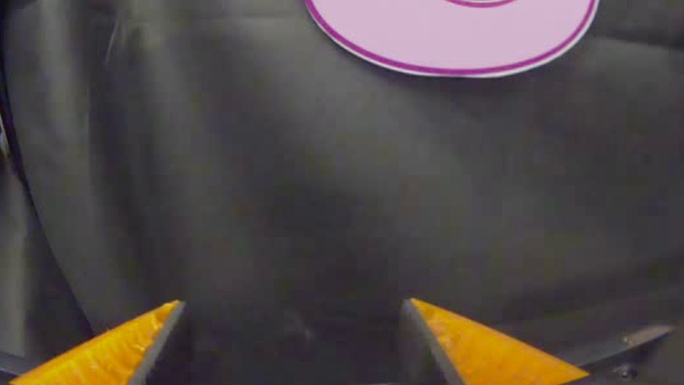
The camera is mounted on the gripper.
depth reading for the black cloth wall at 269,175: 35.9 cm
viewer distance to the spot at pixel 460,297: 41.5 cm
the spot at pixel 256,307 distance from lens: 41.2 cm
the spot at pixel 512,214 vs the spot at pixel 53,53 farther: the spot at pixel 512,214
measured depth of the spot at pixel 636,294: 42.2 cm
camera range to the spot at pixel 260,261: 39.1 cm
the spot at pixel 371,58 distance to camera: 32.2 cm
